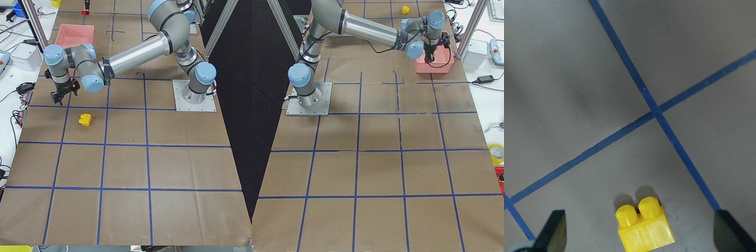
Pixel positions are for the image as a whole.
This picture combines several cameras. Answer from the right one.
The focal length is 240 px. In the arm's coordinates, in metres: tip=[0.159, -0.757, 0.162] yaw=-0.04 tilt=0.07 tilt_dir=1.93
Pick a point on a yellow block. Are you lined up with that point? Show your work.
Yellow block: at (644, 226)
Spot straight below the gripper: (636, 164)
Gap right in the image ≈ 0.008 m
Gap up in the image ≈ -0.073 m
Image right, in the arm's axes = (cos(yaw), sin(yaw)) = (cos(-0.04), sin(-0.04)) = (0.999, -0.040)
Image up, in the arm's axes = (-sin(yaw), cos(yaw)) = (0.040, 0.999)
Move = gap right · image right + gap up · image up = 0.008 · (0.999, -0.040) + (-0.073) · (0.040, 0.999) = (0.005, -0.073) m
Target = tip + move = (0.159, -0.757) + (0.005, -0.073) = (0.164, -0.830) m
Length of the move = √(0.005² + (-0.073)²) = 0.073 m
Lined up (within 0.02 m)? 0.073 ≥ 0.02, so no
